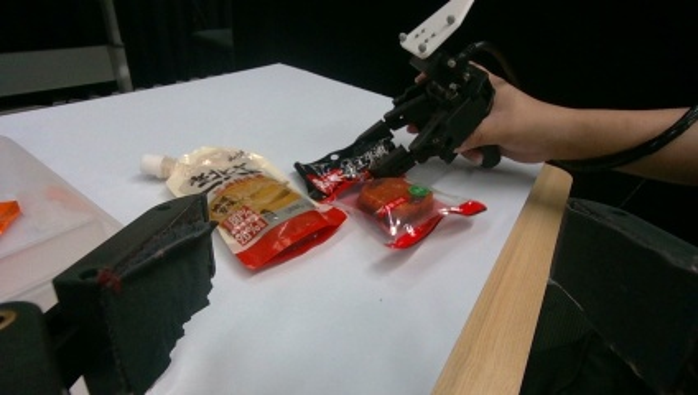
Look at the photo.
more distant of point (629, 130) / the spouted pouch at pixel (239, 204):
Point (629, 130)
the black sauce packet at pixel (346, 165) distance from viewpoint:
32 cm
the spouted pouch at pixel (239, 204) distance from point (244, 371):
12 cm
